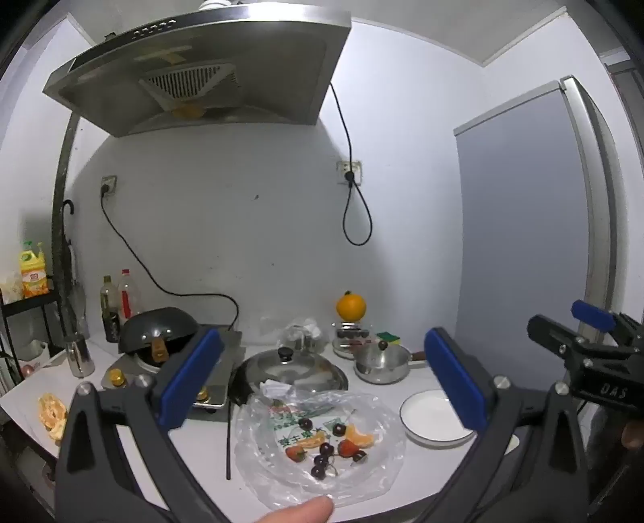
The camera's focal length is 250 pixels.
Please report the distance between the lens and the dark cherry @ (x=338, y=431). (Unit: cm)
About 40.2 cm

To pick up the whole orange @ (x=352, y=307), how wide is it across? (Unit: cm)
About 9.0 cm

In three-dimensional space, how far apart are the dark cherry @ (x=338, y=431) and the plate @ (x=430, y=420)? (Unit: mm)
About 203 mm

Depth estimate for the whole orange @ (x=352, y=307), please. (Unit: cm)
About 74.6 cm

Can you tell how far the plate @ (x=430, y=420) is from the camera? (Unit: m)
About 0.414 m

